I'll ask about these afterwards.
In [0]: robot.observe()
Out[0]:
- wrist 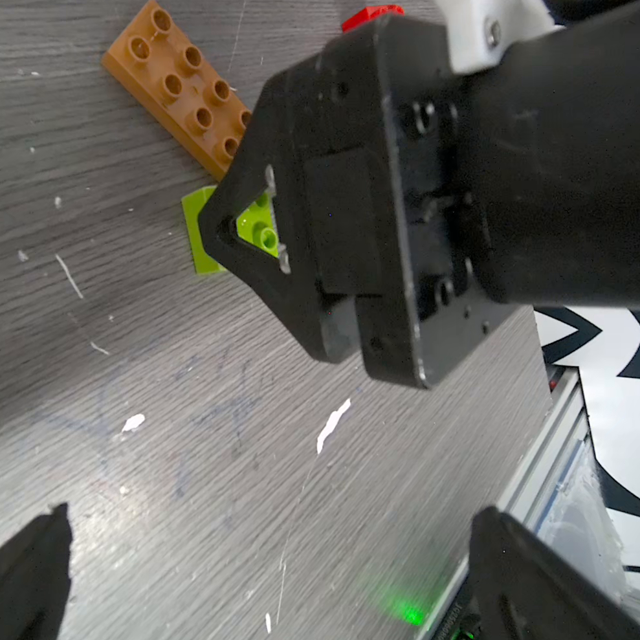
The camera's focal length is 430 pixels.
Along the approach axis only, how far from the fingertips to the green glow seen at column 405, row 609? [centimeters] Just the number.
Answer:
9.3
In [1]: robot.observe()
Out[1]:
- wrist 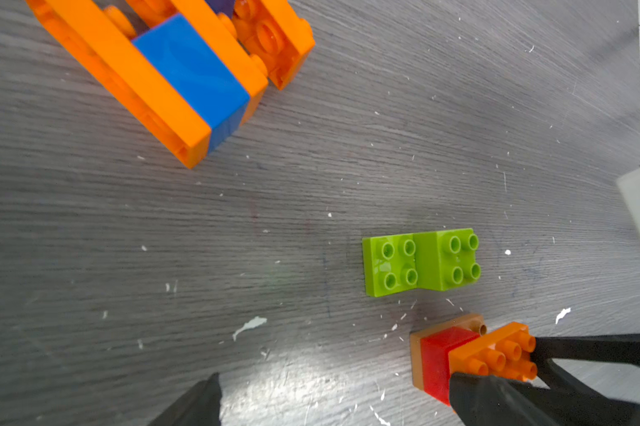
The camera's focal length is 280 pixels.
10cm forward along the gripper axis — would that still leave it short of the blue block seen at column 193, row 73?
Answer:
no
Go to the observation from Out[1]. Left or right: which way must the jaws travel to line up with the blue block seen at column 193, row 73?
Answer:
left
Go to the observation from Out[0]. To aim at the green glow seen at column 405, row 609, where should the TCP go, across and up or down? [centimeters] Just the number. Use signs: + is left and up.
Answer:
(-8.8, -19.2)
